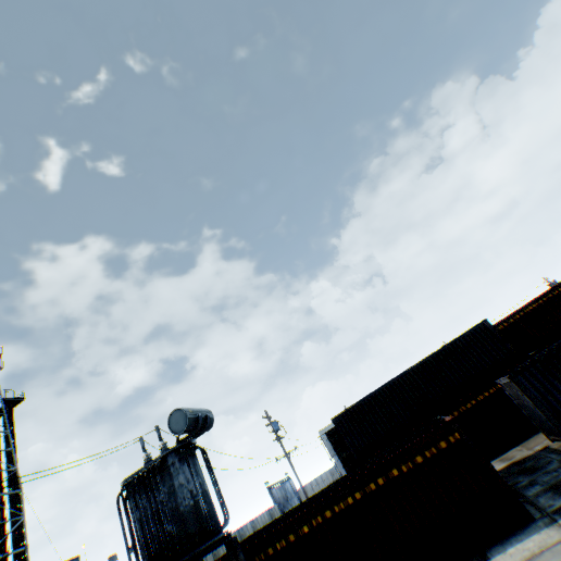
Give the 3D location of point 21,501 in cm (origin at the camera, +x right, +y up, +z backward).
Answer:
(-2543, -2135, -3386)

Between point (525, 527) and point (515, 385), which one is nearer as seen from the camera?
point (525, 527)

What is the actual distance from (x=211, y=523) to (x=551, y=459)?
13.0 metres

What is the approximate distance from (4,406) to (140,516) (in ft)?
120

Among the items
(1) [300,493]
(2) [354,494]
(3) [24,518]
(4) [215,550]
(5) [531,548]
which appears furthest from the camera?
(1) [300,493]

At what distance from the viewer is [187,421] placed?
11526 mm

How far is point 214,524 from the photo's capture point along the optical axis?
36.0 feet

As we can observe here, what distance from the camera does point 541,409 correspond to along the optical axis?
15.2m

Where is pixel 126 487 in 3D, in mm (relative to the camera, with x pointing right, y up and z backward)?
(-4964, -6519, -11251)

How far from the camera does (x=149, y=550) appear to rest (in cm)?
1094

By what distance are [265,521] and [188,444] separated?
169 feet

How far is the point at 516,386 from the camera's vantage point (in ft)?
51.4

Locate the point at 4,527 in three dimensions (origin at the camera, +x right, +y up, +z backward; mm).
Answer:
(-26614, -23529, -33442)

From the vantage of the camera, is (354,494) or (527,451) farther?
(527,451)

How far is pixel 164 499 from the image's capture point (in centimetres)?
1072

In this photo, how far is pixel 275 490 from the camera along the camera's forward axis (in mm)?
62349

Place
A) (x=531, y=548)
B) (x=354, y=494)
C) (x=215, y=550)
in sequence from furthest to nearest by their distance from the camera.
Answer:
(x=215, y=550) → (x=354, y=494) → (x=531, y=548)

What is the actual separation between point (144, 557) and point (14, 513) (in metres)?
33.9

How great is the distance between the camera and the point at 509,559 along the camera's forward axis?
376 inches

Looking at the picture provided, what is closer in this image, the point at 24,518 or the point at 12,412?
the point at 24,518

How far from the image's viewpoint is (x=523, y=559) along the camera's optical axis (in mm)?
9172

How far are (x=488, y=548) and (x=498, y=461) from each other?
32.1ft

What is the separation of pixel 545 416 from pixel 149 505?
15191 millimetres
